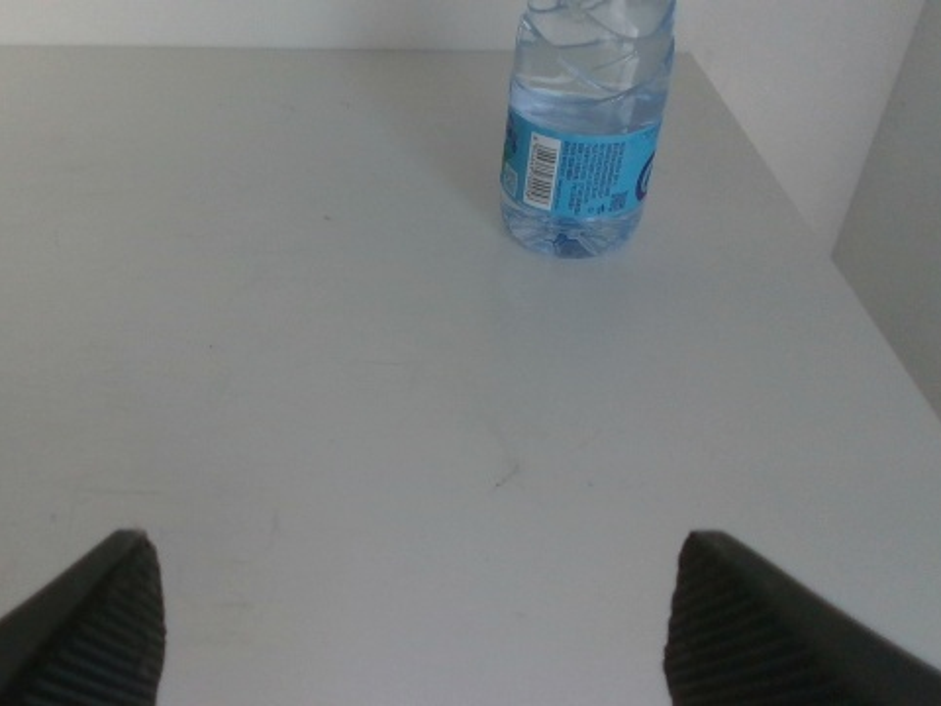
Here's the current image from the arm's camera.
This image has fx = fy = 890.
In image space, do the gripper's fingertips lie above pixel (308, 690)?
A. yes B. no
A
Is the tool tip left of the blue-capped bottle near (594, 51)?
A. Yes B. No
A
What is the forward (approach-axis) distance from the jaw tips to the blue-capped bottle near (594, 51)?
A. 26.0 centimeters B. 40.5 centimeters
A
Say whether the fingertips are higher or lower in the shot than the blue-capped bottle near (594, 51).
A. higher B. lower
B
